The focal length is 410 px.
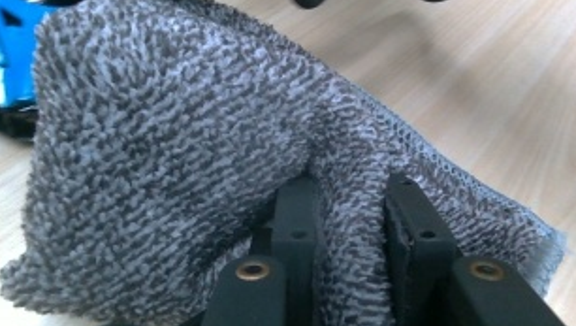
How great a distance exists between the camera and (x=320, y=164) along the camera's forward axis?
0.093m

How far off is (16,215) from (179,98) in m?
0.068

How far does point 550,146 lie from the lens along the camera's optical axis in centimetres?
18.9

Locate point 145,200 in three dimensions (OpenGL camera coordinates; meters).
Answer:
(-0.028, -0.007, -0.081)

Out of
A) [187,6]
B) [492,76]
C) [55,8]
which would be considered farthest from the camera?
[492,76]

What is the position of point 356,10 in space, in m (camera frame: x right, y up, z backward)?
(0.032, 0.070, -0.190)

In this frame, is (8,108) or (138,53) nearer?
(138,53)

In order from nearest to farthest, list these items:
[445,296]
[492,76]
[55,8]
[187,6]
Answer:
[445,296] → [187,6] → [55,8] → [492,76]

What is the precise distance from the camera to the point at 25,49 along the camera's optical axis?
0.369 ft

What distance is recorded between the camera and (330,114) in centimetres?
9.2

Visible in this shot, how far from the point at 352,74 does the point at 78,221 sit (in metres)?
0.125

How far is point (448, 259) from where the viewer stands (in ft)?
0.222

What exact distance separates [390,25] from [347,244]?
0.142m

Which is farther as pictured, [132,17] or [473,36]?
[473,36]

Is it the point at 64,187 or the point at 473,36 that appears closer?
the point at 64,187

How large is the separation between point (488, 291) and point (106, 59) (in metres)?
0.075

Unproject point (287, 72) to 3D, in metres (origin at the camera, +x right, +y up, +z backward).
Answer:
(0.000, 0.019, -0.090)

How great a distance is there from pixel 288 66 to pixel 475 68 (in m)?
0.143

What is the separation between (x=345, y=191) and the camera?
8.8 centimetres

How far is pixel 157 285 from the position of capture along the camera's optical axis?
0.085 metres

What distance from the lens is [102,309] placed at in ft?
0.277

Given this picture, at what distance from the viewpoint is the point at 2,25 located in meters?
0.113

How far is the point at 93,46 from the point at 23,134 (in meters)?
0.058
